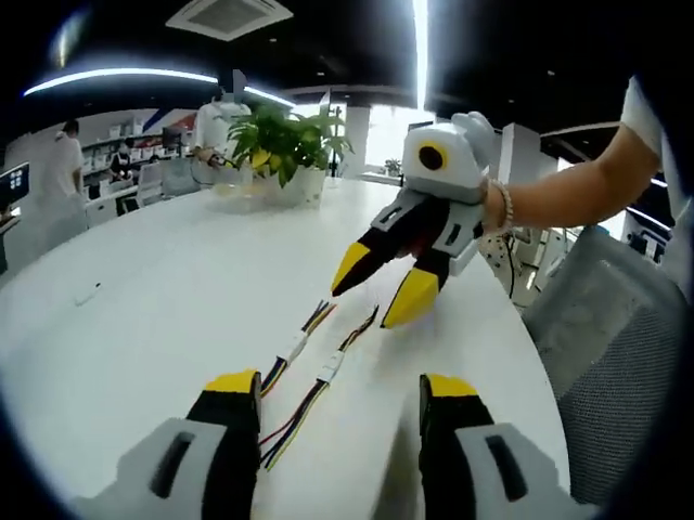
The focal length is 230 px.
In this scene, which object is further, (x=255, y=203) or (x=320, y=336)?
(x=255, y=203)

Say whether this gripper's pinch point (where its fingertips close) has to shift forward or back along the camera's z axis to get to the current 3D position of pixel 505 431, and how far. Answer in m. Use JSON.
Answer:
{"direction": "back", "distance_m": 0.078}

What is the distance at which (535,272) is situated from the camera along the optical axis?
2454 mm

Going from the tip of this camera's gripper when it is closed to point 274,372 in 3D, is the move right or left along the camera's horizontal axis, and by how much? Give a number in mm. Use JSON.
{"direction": "left", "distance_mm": 49}

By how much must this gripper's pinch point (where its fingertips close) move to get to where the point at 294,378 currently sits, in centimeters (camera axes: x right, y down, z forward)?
(-3.5, 3.1, 2.9)

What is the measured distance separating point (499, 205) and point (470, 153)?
86 millimetres

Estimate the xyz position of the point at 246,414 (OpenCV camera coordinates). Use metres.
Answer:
(-0.038, 0.056, 0.070)

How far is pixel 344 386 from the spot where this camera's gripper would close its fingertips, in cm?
4.5

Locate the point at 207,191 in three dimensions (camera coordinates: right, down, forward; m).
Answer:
(-0.668, -0.379, 0.930)

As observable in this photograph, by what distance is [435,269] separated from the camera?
6.00 inches

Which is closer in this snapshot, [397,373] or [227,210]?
[397,373]

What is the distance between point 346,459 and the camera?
10.1 cm

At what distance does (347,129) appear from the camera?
4.351 meters

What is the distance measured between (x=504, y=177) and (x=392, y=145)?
2.449 metres

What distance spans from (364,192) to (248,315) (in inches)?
38.92

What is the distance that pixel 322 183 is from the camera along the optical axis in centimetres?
65.3

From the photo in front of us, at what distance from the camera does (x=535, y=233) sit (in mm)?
2341

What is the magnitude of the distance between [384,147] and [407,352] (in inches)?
195.52

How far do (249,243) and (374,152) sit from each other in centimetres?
476.2

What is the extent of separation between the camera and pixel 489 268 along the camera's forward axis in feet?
1.272

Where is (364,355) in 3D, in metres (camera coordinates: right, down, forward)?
(0.017, 0.073, 0.182)

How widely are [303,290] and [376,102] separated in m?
5.287

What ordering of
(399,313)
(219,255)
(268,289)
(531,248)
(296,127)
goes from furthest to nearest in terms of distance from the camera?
(531,248) → (296,127) → (219,255) → (268,289) → (399,313)

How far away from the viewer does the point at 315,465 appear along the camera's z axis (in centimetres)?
9.6

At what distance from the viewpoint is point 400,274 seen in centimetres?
32.1

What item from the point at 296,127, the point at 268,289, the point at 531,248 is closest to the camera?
the point at 268,289

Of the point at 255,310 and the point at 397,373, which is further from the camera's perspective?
the point at 255,310
